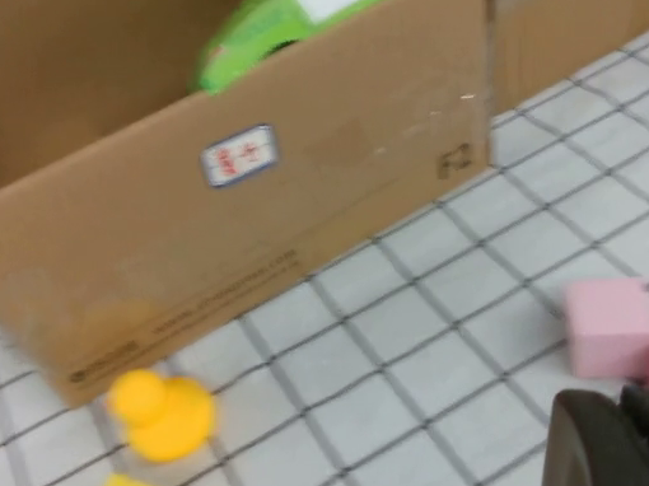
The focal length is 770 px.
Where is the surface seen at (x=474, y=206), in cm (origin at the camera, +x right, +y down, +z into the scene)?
(9.4, -2.3, 48.7)

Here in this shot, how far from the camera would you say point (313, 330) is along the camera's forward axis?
1.448 feet

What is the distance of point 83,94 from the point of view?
21.34 inches

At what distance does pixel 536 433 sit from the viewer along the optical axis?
1.234 ft

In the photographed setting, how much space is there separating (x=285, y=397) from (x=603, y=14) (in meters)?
0.345

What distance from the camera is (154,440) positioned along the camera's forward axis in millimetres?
388

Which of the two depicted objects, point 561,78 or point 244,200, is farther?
point 561,78

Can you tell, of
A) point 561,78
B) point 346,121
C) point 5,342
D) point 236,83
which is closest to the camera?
point 236,83

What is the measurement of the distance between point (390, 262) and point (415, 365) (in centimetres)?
7.6

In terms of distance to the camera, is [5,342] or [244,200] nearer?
[244,200]

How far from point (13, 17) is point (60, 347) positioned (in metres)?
0.228

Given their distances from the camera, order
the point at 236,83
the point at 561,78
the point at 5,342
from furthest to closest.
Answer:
1. the point at 561,78
2. the point at 5,342
3. the point at 236,83

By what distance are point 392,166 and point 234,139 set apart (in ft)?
0.373

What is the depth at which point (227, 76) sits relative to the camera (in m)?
0.356

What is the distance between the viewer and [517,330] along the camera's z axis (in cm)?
41.8

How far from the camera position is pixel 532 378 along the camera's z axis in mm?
397

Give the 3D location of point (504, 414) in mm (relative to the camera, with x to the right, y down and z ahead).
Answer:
(89, 85, 385)

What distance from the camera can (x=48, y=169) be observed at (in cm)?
33.2

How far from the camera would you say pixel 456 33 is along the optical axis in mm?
416

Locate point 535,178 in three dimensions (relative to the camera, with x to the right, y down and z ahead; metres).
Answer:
(0.134, -0.041, 0.495)

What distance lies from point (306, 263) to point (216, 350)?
0.242 feet

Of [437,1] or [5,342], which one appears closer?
[437,1]

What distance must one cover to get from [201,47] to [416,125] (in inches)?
8.23
